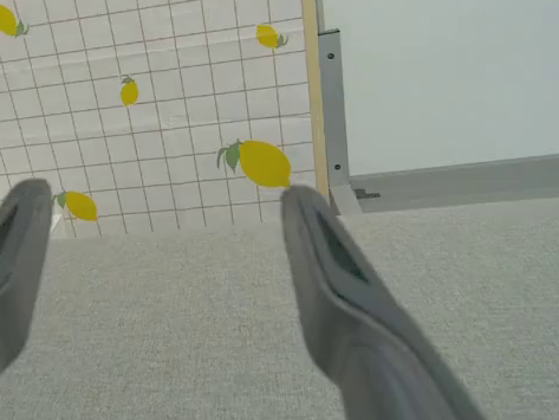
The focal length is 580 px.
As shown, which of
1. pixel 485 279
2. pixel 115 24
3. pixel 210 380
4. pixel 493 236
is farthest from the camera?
pixel 115 24

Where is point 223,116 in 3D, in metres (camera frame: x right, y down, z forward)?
(-0.086, -0.148, 0.928)

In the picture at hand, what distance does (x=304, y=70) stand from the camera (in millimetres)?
899

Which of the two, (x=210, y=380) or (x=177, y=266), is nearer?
(x=210, y=380)

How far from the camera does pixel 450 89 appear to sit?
3.663 feet

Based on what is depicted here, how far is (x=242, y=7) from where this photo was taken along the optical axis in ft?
2.797

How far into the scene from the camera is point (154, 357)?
334 millimetres

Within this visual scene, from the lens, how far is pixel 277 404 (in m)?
0.301

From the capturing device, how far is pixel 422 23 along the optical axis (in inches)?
41.62

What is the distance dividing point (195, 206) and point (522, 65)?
617mm

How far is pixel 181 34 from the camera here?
86.6 centimetres

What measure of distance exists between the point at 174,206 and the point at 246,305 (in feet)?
2.125

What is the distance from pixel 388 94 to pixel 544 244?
28.79 inches

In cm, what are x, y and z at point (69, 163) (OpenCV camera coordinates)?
(-35.7, -7.6, 95.8)

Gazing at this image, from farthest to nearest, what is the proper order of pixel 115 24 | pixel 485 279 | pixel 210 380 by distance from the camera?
pixel 115 24
pixel 485 279
pixel 210 380

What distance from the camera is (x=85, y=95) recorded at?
2.959ft

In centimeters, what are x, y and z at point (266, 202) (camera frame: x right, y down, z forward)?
(-2.2, -1.2, 98.3)

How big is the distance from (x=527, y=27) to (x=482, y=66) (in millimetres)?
92

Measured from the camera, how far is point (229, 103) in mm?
919

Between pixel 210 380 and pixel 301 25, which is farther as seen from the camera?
pixel 301 25

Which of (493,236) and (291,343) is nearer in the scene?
(291,343)

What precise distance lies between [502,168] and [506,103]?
0.410ft

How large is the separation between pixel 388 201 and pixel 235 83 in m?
0.442
